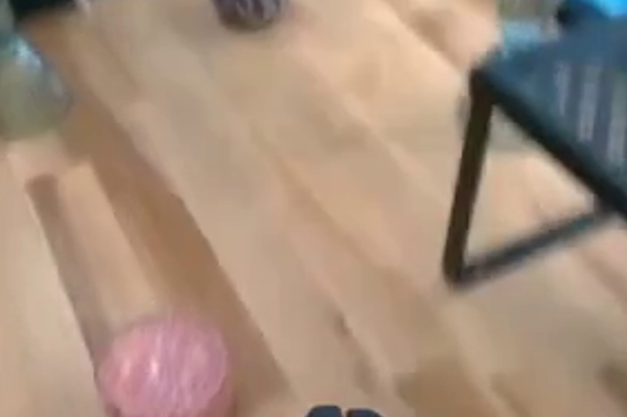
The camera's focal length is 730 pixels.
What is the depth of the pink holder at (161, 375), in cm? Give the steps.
True span ~ 6.0 cm
Edges: (99, 388), (230, 375)
Span in the image = sqrt((230 - 99)**2 + (388 - 375)**2) = 132 px
Depth = focal length * true span / span in the image = 730 * 6.0 / 132 = 33.2 cm
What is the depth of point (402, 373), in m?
0.369
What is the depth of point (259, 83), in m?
0.532
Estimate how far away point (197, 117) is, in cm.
51.3
